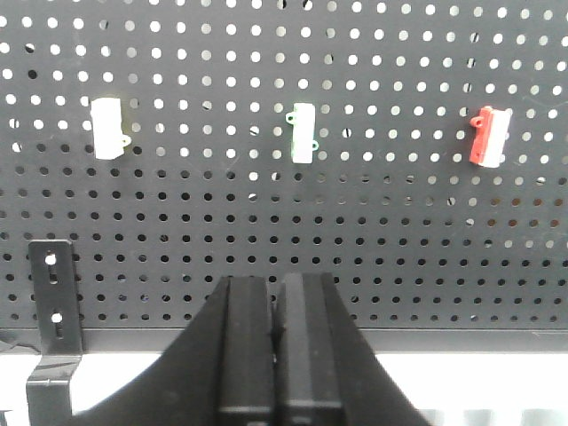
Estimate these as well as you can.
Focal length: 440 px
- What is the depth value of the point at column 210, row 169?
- Roughly 298 mm.
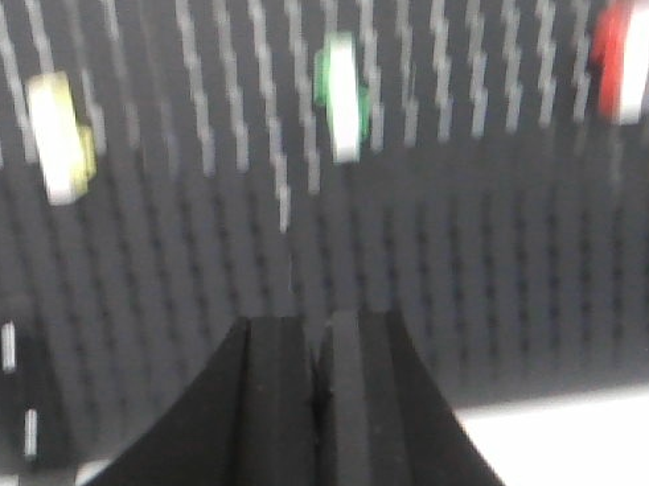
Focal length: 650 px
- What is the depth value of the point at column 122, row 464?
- Roughly 72 mm.
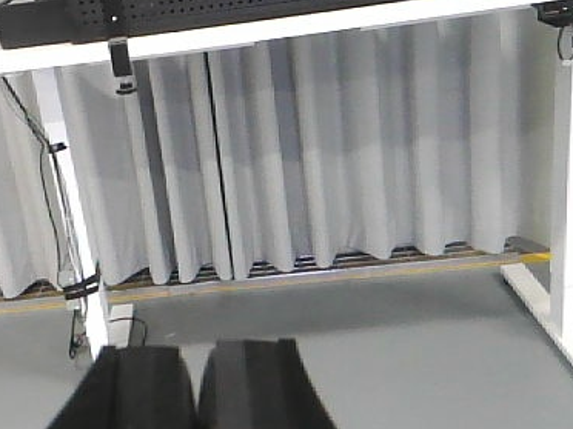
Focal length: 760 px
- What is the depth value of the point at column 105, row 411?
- Roughly 95 mm.
